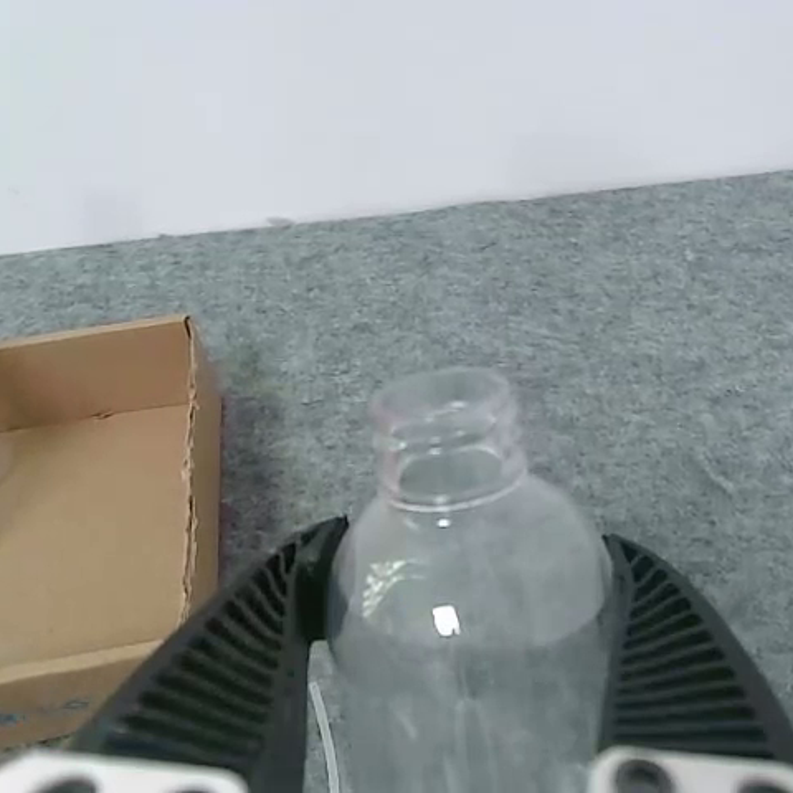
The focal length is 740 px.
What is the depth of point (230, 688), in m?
0.089
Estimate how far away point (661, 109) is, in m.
0.453
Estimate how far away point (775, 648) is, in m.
0.283
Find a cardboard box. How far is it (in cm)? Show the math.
Pixel: (99, 521)
Opposite edges: (61, 334), (61, 734)
Span in pixels = 734 - 334 = 400 px
Real span ≈ 16.4 cm
Depth = focal length · real span / span in pixels = 740 · 16.4 / 400 = 30.3 cm
